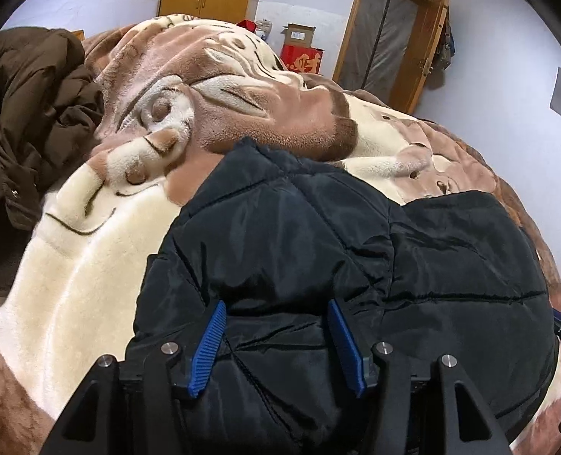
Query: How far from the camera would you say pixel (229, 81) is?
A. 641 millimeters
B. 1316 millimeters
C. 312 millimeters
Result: C.
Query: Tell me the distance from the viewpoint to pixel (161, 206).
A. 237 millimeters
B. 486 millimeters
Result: A.
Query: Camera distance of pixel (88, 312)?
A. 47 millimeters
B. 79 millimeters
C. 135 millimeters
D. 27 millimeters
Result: C.
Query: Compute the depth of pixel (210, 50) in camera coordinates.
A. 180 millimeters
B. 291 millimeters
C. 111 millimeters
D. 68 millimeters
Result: B.
